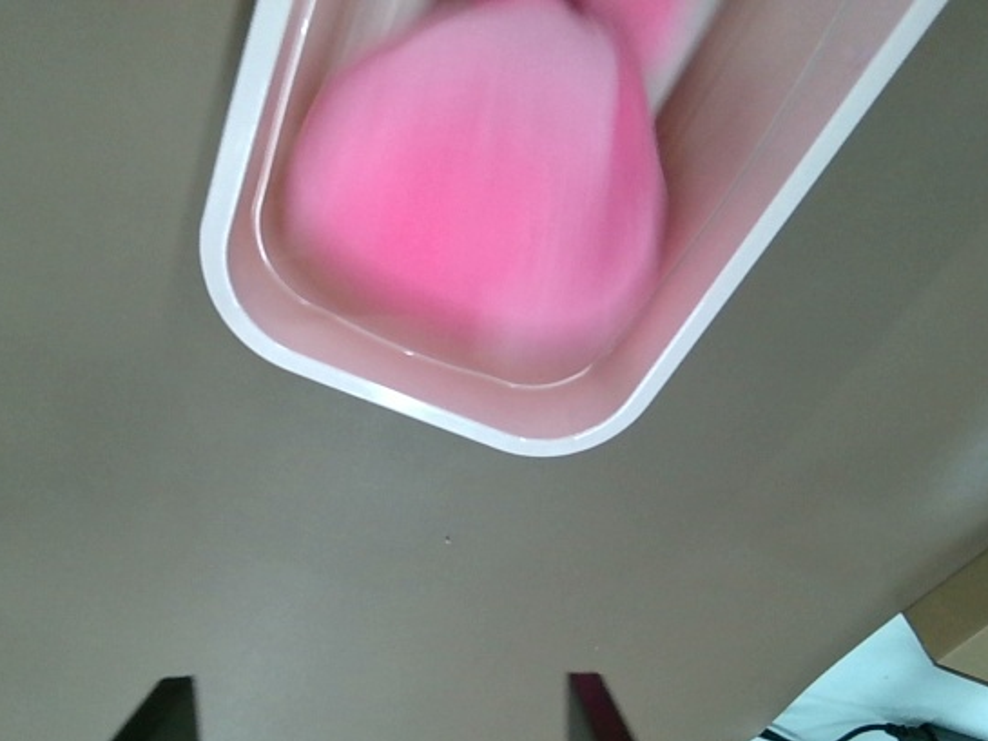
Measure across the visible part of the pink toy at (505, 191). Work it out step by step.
Physical size: about 19.3 cm
Edges: (287, 191), (662, 191)
Apparent size = 662 - 287 = 375 px
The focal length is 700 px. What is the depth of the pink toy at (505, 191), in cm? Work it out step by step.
Depth = focal length * physical size / apparent size = 700 * 19.3 / 375 = 36.0 cm
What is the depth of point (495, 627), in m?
0.676
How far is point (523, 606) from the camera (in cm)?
65.8
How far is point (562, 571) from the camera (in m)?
0.631
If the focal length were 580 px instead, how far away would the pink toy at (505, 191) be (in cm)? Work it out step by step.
Depth = focal length * physical size / apparent size = 580 * 19.3 / 375 = 29.9 cm
